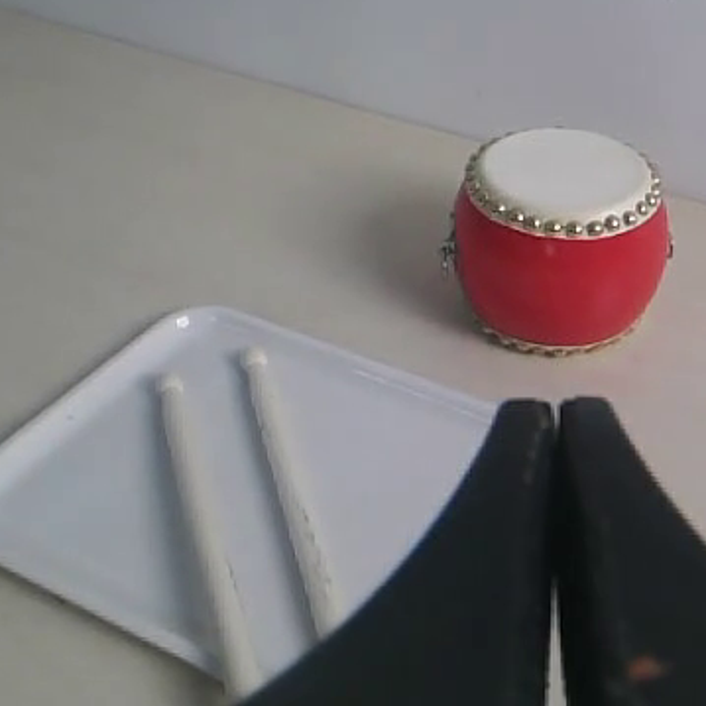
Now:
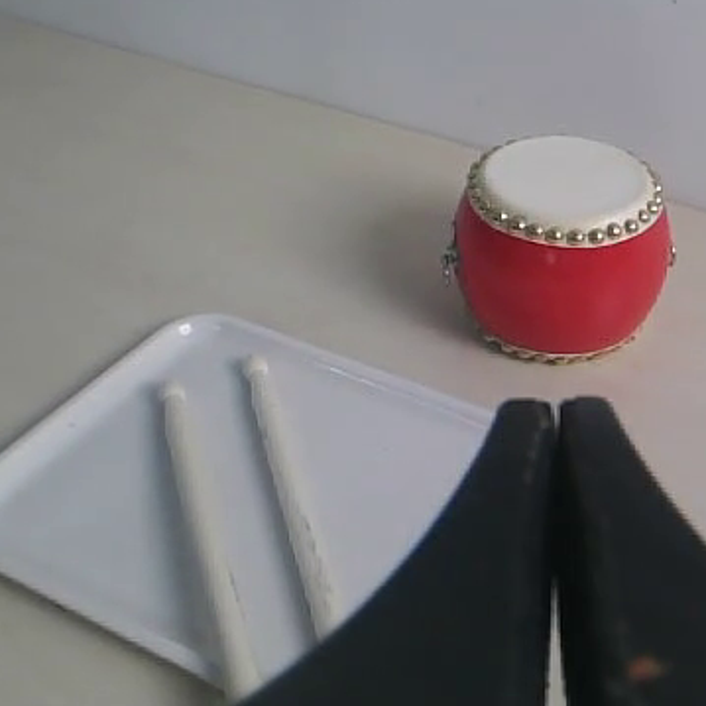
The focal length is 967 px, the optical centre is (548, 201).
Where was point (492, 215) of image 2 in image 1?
[491, 207]
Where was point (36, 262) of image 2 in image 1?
[34, 255]
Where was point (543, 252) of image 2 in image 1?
[542, 244]
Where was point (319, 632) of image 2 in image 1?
[319, 627]
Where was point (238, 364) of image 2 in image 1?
[237, 356]
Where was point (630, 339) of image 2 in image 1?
[628, 331]
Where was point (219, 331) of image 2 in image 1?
[217, 323]
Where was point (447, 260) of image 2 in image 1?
[445, 252]
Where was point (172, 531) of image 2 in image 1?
[170, 523]
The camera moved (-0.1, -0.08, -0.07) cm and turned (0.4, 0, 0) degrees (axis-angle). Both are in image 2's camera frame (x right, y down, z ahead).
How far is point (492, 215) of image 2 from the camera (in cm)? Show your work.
Same point in image 1: (491, 207)
Lens distortion: small
Corrected for the turn = (491, 207) rotated by (-0.4, 0, 0) degrees = (491, 214)
Parallax in x = 491 - 492 = -1 px, too small to triangulate
Depth by eye ≈ 55.1 cm
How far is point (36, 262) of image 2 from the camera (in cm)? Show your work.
Same point in image 1: (34, 255)
Lens distortion: small
Corrected for the turn = (34, 255) rotated by (-0.4, 0, 0) degrees = (34, 262)
Parallax in x = 34 - 36 = -2 px, too small to triangulate
Depth by eye ≈ 64.2 cm
